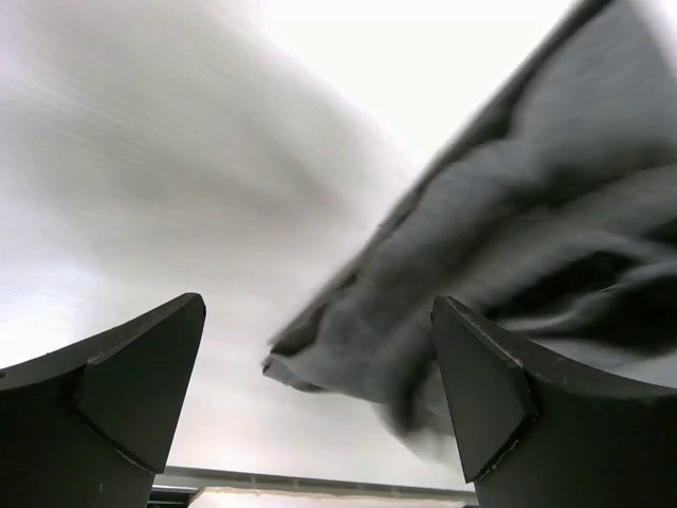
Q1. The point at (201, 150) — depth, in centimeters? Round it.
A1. 18 centimeters.

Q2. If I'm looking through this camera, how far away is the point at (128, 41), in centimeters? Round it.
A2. 15 centimeters.

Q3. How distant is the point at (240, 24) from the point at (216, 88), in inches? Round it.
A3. 1 inch.

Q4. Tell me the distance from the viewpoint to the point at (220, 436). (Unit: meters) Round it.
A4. 0.34 meters.

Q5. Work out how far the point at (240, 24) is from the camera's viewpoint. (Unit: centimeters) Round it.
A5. 15 centimeters.

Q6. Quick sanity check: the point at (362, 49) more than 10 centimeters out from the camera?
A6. Yep.

